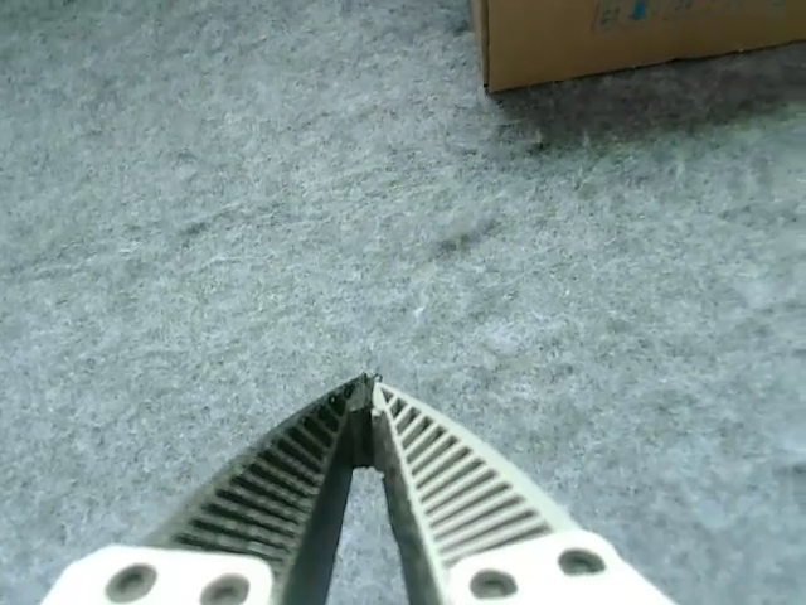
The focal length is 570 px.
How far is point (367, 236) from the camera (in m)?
0.192
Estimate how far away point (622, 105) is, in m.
0.194
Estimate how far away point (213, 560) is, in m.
0.074
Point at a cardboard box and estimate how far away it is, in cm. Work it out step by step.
Location: (567, 52)
Endpoints: (480, 46), (776, 46)
Span in the image = 776 - 480 = 296 px
True span ≈ 10.2 cm
Depth = focal length · true span / span in the image = 570 · 10.2 / 296 = 19.6 cm
